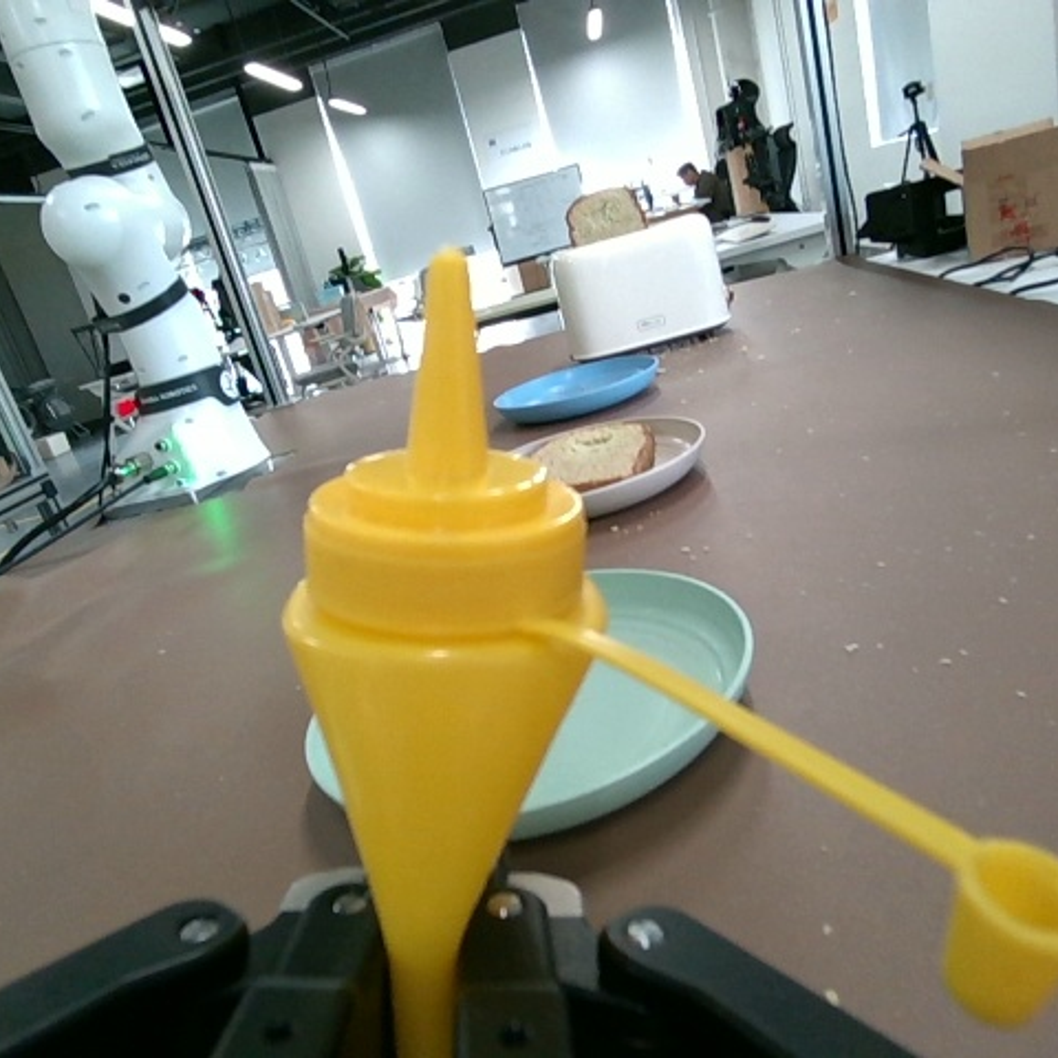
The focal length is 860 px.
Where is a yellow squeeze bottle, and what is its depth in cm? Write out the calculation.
Location: (444, 545)
Edges: (289, 604), (568, 703)
Apparent size = √((568 - 289)² + (703 - 604)²) = 296 px
True size ≈ 3.7 cm
Distance from the camera = focal length · true size / apparent size = 860 · 3.7 / 296 = 10.8 cm
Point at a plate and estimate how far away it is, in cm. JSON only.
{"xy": [624, 739], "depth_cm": 34.7}
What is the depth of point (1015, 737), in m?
0.293
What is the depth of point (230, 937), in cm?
10.9
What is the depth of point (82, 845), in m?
0.389
